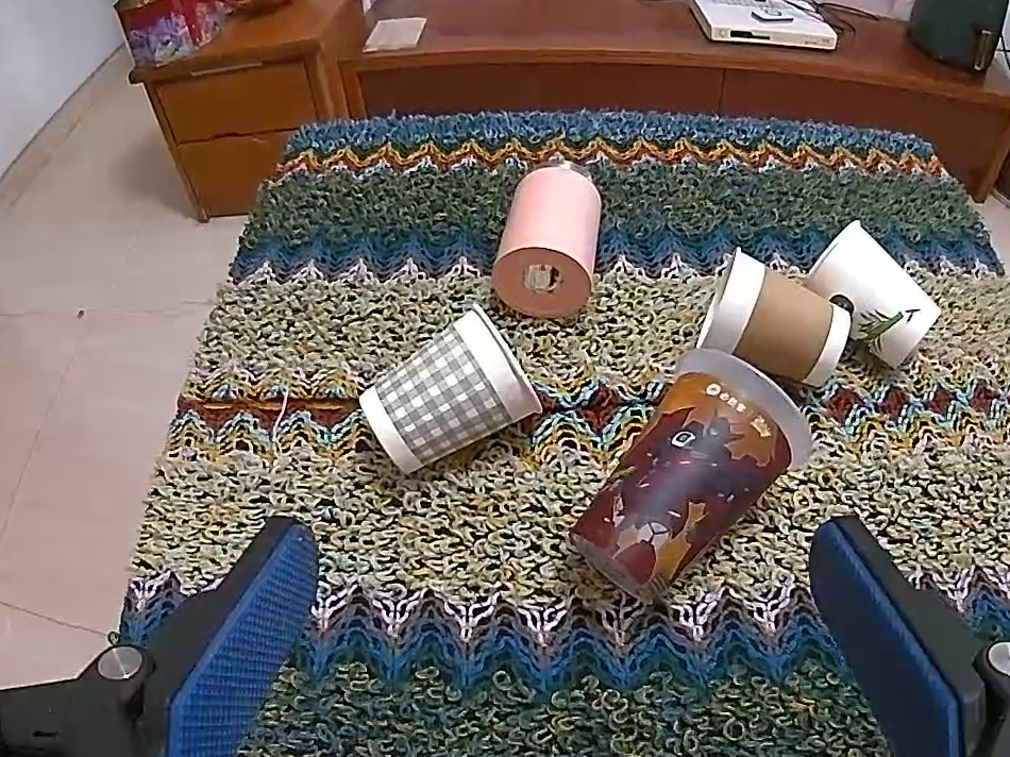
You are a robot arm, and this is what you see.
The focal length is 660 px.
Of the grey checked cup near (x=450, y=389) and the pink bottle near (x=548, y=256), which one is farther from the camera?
the pink bottle

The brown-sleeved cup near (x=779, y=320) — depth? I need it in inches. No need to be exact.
14 inches

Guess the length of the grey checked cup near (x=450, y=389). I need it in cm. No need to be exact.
9 centimeters

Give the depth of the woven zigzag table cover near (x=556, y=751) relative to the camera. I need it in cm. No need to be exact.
27 centimeters

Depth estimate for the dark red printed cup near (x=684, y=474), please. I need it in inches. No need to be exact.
12 inches

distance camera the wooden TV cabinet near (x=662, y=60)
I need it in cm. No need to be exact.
130 centimeters

